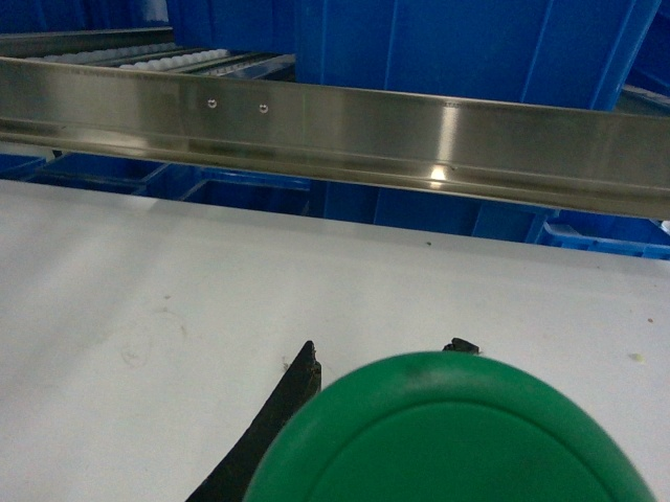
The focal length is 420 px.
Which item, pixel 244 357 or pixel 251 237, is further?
pixel 251 237

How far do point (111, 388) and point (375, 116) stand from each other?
0.341 meters

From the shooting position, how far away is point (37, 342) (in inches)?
15.16

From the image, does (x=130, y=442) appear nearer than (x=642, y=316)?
Yes

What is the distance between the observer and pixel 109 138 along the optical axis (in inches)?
18.92

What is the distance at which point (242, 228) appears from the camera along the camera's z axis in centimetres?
52.9

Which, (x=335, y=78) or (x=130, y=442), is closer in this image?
(x=130, y=442)

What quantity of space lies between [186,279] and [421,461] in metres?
0.429

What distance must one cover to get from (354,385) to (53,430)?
1.151ft

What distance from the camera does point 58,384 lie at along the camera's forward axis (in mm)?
353

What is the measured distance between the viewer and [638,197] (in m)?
0.425

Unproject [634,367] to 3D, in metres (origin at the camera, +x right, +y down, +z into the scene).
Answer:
(0.274, 0.103, 0.389)

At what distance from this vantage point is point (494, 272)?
1.582ft

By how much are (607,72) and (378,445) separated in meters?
0.458

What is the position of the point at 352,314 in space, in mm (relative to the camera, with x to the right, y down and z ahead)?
(11, 57, 426)

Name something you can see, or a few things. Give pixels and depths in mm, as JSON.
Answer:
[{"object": "green button", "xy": [460, 434], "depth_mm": 69}]

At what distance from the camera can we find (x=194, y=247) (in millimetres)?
497

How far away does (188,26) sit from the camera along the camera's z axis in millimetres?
875
